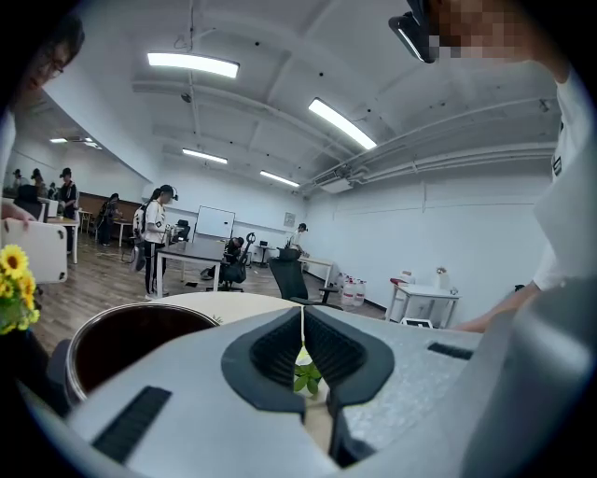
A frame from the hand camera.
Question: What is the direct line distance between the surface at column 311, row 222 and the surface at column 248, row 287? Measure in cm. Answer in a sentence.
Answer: The real-world distance between the surface at column 311, row 222 and the surface at column 248, row 287 is approximately 349.8 cm.

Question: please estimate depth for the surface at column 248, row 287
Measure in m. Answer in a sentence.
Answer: In this image, the depth of the surface at column 248, row 287 is roughly 2.885 m.

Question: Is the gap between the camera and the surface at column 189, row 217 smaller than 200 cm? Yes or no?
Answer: No

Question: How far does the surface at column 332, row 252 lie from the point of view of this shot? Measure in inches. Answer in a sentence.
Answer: The estimated depth of the surface at column 332, row 252 from the camera is 166.9 in.

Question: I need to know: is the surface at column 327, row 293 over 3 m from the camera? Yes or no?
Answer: No

